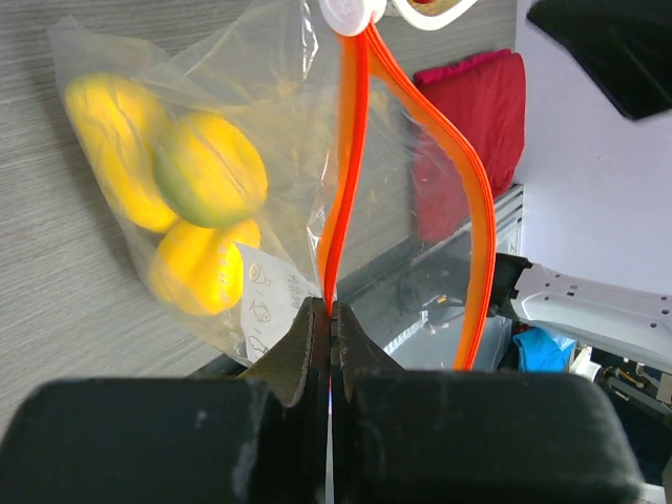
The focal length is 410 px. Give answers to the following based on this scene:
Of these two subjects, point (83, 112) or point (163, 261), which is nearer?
point (83, 112)

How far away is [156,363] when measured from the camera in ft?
1.218

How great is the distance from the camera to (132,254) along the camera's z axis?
328 mm

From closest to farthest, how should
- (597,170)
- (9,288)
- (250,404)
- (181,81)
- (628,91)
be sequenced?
(250,404) → (628,91) → (9,288) → (181,81) → (597,170)

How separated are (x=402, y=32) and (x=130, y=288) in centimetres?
41.0

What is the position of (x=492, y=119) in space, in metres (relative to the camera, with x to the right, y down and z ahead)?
(0.230, -0.199, 0.604)

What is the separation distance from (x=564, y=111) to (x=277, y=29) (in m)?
0.569

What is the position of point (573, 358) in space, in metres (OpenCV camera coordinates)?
(0.602, 0.265, 1.039)

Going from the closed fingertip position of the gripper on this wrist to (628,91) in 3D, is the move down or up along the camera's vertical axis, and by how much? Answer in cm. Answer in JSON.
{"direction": "up", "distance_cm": 9.9}

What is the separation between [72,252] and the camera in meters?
0.302

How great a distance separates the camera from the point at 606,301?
457mm

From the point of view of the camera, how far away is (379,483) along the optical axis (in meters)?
0.031

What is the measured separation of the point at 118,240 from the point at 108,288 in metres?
0.039

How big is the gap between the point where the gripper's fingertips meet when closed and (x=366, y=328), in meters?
0.438

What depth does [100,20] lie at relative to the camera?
0.280 m

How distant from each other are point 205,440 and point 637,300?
532 millimetres

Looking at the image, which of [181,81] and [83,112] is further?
[181,81]

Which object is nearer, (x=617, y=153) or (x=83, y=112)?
(x=83, y=112)

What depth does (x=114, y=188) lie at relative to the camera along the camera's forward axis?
0.865ft

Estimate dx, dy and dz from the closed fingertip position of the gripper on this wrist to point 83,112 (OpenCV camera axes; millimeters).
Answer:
(-154, -106, 104)

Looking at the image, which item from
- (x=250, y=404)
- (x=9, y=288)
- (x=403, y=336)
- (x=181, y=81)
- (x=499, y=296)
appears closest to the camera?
(x=250, y=404)

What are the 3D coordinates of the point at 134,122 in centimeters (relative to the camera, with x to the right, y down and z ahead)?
(-12.7, -8.3, 25.8)

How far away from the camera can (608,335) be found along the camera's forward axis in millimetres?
455

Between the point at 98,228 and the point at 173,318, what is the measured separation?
102mm

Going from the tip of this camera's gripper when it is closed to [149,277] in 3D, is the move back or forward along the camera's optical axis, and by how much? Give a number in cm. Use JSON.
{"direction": "forward", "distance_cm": 17.3}

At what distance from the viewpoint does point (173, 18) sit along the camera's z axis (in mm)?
311

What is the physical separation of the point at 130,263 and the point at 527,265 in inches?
18.43
